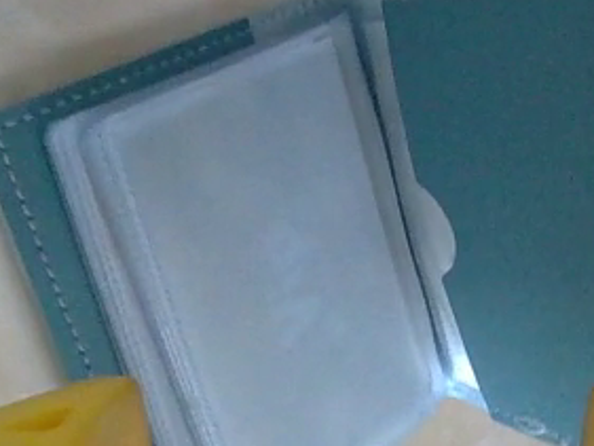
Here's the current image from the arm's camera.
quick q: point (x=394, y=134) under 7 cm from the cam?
no
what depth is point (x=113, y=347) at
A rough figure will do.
approximately 15 cm
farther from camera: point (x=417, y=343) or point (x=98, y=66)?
point (x=417, y=343)
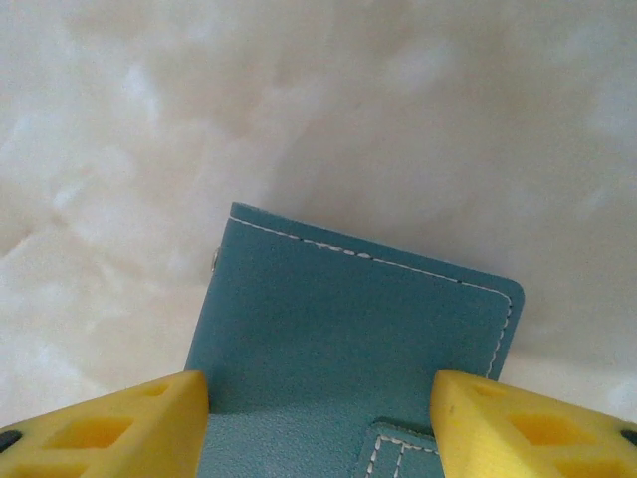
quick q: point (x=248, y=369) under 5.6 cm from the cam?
no
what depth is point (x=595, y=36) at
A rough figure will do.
approximately 9 cm
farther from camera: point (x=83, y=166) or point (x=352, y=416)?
point (x=83, y=166)
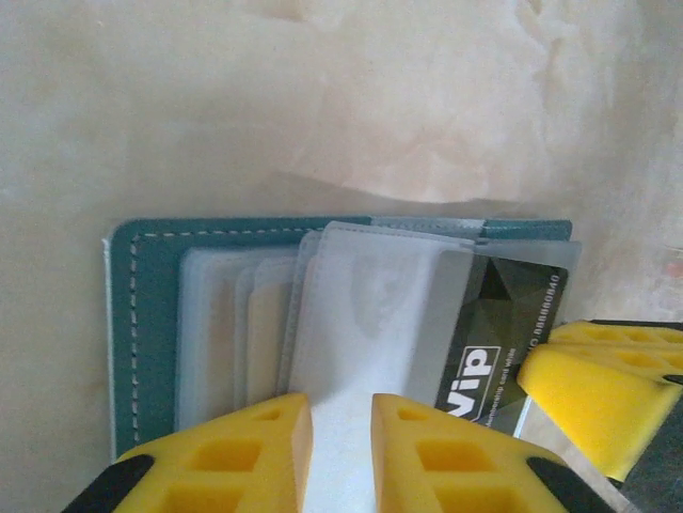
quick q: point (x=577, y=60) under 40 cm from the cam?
yes
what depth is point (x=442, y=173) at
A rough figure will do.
approximately 12 cm
